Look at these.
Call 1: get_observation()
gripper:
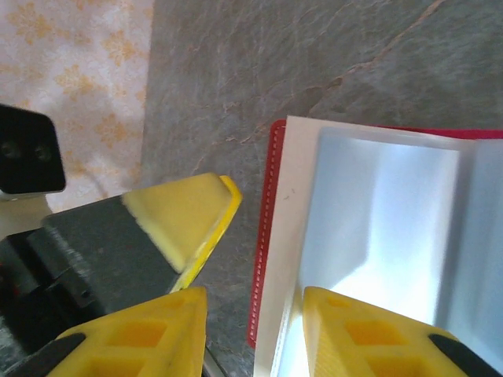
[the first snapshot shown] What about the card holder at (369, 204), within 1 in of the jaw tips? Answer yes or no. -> No.
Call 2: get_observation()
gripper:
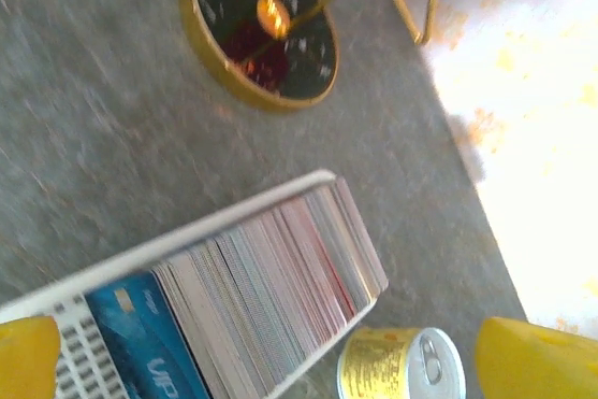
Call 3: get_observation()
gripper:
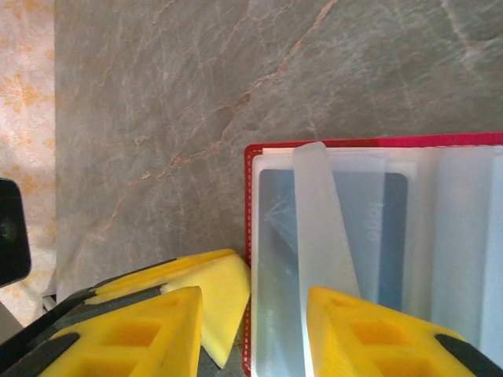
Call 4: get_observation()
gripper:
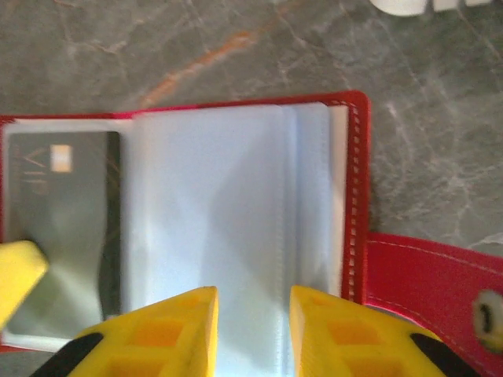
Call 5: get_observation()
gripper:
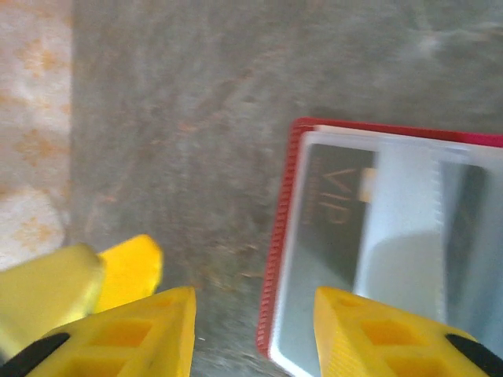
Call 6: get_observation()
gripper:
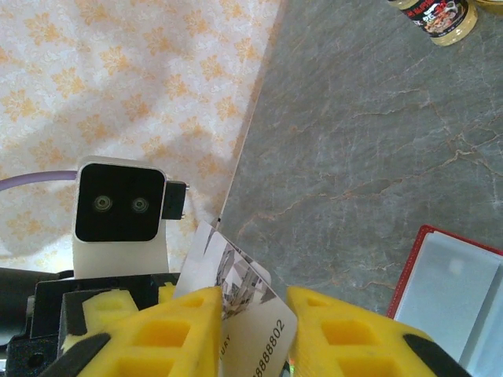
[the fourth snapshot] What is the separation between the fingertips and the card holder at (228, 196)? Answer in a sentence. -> The gap is 1.3 in.
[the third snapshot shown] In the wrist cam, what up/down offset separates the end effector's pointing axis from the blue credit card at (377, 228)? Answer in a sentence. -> Nudge it 0.9 in up.
